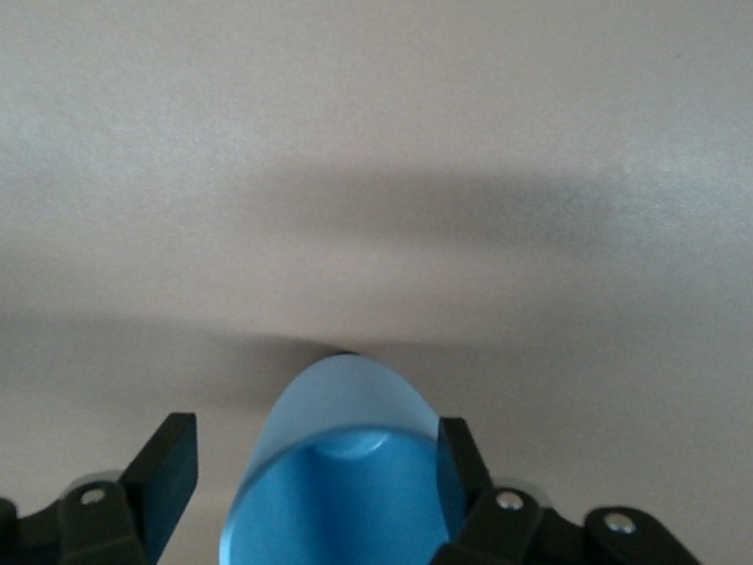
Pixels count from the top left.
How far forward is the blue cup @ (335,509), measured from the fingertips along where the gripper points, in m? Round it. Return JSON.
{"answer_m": 0.05}

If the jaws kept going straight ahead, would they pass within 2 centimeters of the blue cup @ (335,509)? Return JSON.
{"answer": false}

